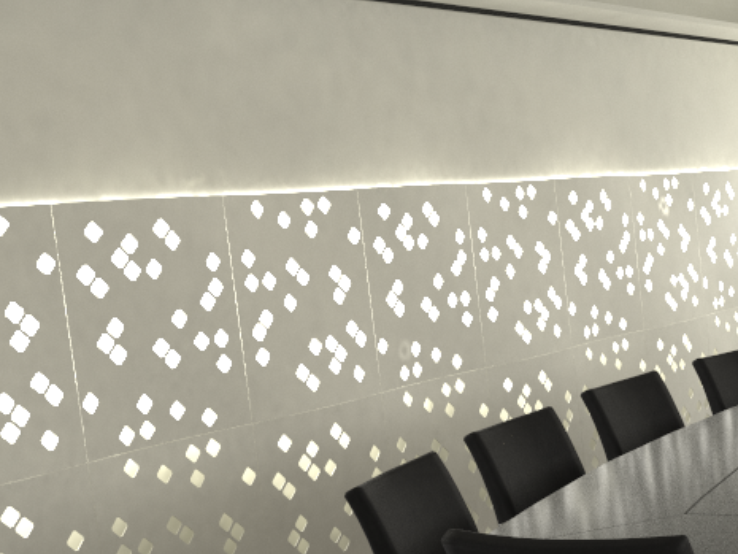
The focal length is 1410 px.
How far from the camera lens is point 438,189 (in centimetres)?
481

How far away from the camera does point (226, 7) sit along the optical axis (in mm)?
4210

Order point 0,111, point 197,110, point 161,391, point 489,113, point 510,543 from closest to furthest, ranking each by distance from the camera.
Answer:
point 510,543 < point 0,111 < point 161,391 < point 197,110 < point 489,113

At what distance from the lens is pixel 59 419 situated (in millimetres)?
3528

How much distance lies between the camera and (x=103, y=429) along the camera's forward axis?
3.65 m

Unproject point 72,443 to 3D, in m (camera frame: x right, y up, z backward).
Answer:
(-0.74, -0.42, -3.55)

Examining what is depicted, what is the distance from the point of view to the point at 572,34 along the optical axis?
573 cm

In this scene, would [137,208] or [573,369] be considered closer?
[137,208]

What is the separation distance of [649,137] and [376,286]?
7.02ft

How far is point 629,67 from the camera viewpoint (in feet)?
20.0

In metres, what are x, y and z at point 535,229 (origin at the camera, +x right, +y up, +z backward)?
(0.63, 0.18, -5.31)

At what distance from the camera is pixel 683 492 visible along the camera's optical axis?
272 cm

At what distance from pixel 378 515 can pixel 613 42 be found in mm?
3760

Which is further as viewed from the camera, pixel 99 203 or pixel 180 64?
pixel 180 64

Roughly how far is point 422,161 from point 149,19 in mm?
1236

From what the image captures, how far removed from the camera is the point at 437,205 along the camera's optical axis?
4797 mm

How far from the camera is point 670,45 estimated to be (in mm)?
6405

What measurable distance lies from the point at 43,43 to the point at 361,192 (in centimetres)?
119

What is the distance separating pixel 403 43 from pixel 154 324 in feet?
5.11

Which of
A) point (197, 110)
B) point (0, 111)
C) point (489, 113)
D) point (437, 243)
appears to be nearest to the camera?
point (0, 111)

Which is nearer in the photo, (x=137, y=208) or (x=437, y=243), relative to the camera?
(x=137, y=208)

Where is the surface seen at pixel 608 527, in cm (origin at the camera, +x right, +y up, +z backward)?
(43, -45, -248)

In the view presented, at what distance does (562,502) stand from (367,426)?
1.69 meters
